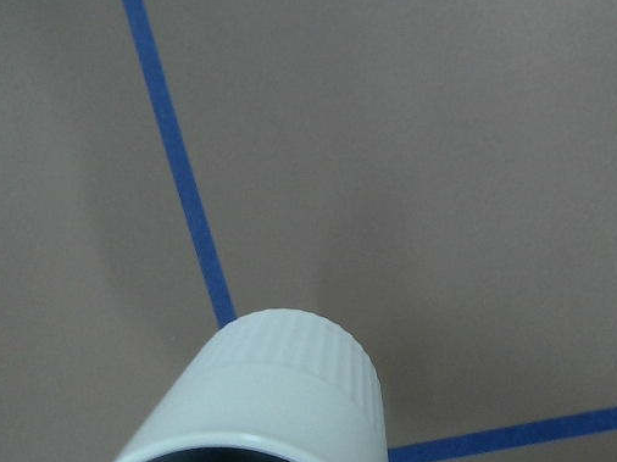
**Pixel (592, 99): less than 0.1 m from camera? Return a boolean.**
false

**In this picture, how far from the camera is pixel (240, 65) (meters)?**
0.262 m, roughly.

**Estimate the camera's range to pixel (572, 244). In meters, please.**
About 0.234 m.

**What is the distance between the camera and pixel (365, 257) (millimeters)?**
About 255 mm from the camera.

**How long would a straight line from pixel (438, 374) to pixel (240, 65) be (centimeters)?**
Around 16.8 cm.

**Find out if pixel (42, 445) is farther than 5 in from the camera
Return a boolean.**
true

